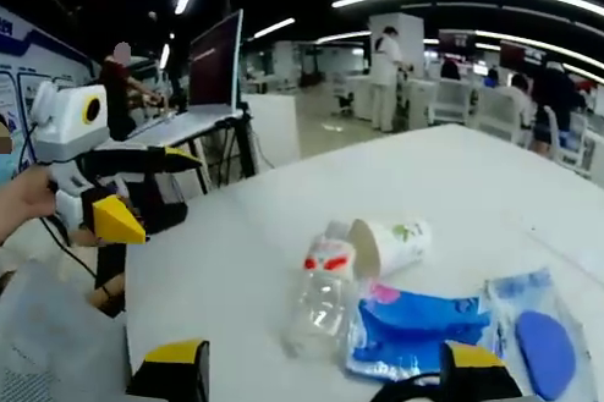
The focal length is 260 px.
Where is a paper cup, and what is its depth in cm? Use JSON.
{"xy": [388, 248], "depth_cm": 26.2}
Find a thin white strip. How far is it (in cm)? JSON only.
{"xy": [286, 22], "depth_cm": 405.1}
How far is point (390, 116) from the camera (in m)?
3.228
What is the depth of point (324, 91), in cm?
459.5
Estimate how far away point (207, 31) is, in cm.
49.4
